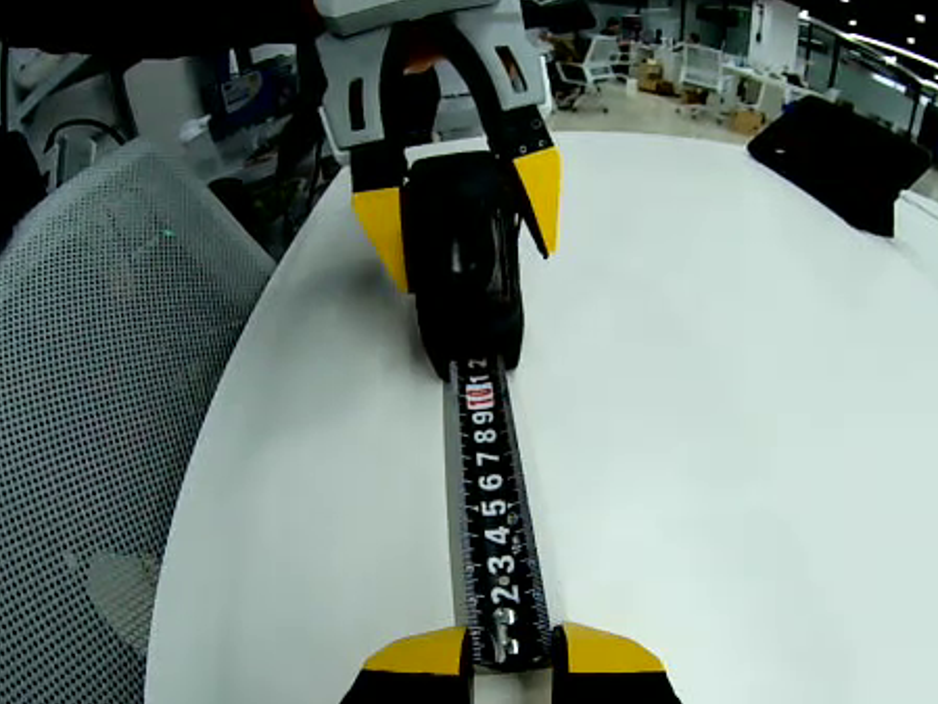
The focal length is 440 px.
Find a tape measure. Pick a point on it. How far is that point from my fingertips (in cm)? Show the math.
Where the fingertips would meet: at (526, 611), depth ≈ 12.5 cm
Tape measure: at (506, 619), depth ≈ 11.7 cm
Ahead = object depth - fingertip depth = 11.7 - 12.5 = -0.8 cm
Right of the fingertips ≈ -0.6 cm
Down from the fingertips ≈ -0.2 cm
Distance = √(ahead² + right² + down²) = √((-0.8)² + (-0.6)² + (-0.2)²) = 1.0 cm
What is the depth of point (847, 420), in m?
0.17
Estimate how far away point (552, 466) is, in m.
0.16
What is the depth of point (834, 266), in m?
0.27
